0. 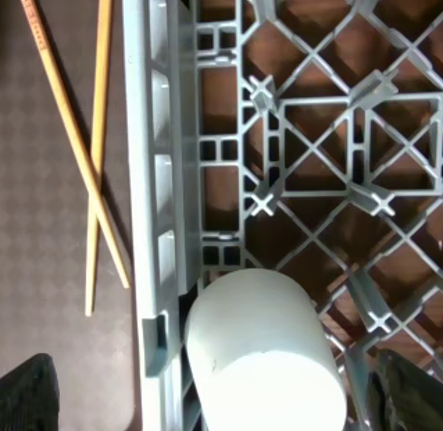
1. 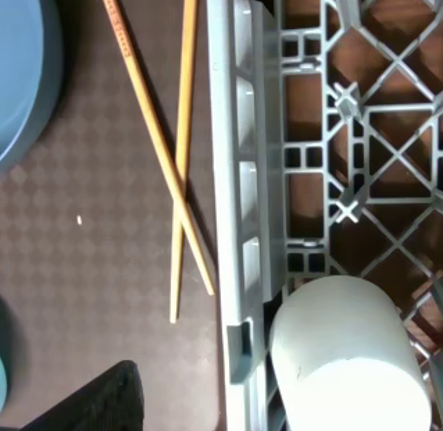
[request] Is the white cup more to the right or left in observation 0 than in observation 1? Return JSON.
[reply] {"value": "left"}
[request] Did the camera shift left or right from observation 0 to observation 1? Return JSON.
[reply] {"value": "left"}
